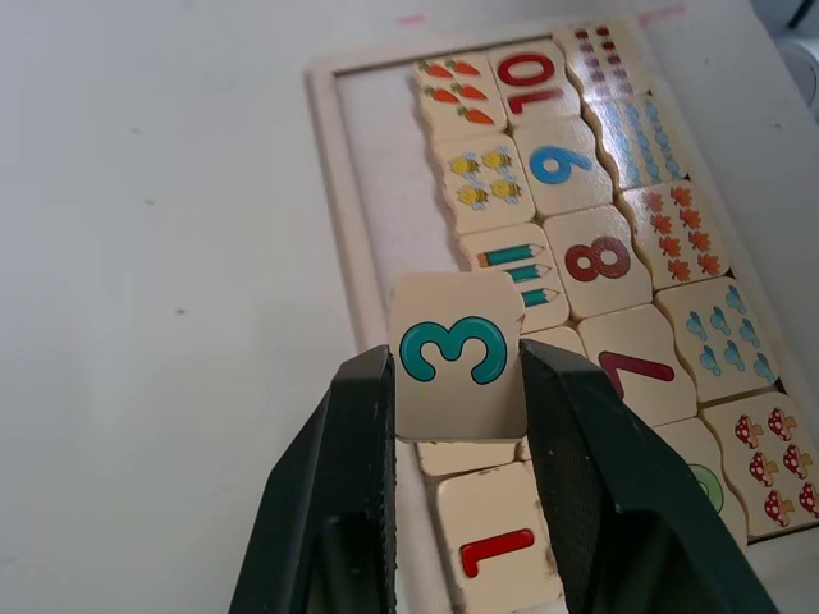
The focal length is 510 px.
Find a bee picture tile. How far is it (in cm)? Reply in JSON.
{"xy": [488, 195], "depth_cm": 16.8}
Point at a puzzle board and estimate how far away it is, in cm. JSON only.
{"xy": [393, 220], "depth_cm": 16.8}
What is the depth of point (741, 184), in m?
0.17
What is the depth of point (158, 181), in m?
0.17
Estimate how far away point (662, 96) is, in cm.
18.3
